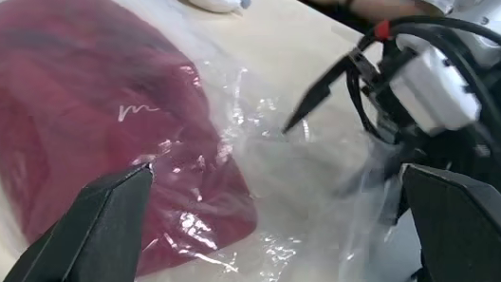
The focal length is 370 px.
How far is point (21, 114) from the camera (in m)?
0.219
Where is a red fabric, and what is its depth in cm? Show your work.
Position in the image: (16, 48)
Opposite edges: (0, 173), (200, 86)
Size in pixels = √((200 - 0)² + (173 - 86)²) = 218 px
Real size ≈ 14.2 cm
Depth = focal length × real size / size in pixels = 370 × 14.2 / 218 = 24.1 cm
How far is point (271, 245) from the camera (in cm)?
25.7
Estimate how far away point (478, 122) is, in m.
0.210
